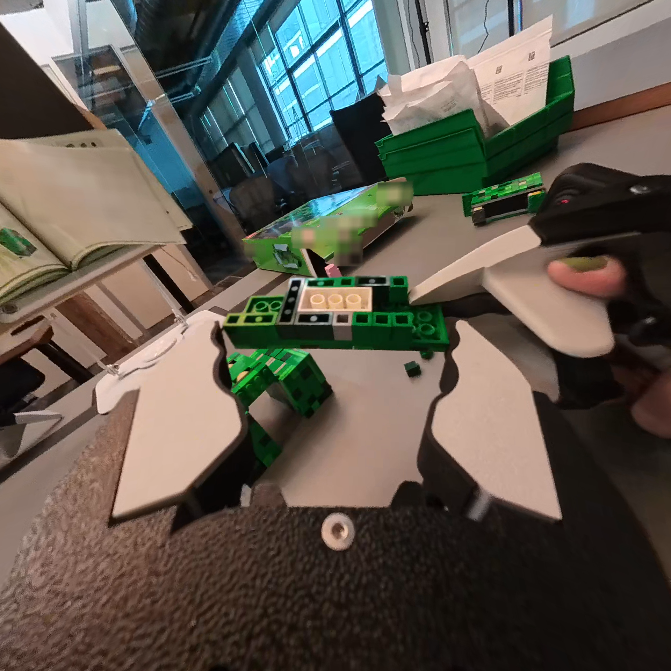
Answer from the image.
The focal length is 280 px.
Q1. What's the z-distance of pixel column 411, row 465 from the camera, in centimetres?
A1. roughly 17.4 centimetres

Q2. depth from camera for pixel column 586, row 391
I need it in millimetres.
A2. roughly 123 millimetres

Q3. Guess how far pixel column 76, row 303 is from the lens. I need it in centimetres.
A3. roughly 195.9 centimetres

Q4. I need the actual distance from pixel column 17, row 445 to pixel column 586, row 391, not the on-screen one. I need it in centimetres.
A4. roughly 64.7 centimetres

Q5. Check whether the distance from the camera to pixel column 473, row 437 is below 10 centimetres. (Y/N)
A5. Y

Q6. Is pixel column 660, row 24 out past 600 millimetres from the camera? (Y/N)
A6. Y

